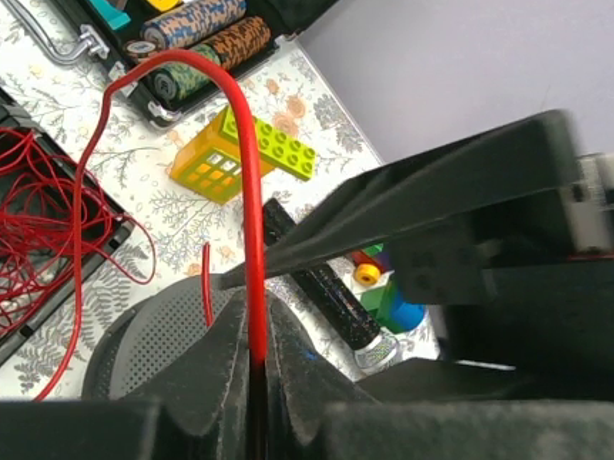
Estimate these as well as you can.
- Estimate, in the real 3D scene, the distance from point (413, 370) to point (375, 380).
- 16 millimetres
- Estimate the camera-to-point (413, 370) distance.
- 226 millimetres
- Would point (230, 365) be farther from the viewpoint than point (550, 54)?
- nope
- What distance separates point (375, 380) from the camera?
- 227 millimetres
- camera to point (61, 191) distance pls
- 418 millimetres
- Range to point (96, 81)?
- 529 millimetres
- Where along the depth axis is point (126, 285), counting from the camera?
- 482 millimetres
